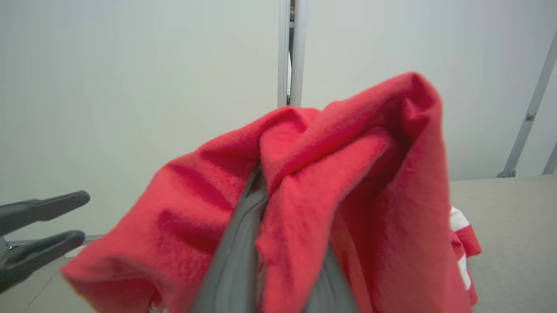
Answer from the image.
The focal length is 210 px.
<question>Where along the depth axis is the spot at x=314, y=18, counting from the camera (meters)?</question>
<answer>0.608</answer>
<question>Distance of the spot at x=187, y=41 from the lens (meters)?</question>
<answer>0.571</answer>
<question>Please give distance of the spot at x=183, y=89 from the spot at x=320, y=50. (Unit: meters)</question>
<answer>0.426</answer>
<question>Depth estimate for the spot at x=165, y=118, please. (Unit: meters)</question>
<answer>0.630</answer>
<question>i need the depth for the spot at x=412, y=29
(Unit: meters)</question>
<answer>0.671</answer>
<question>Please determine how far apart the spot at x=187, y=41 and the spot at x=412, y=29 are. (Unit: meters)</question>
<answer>0.700</answer>
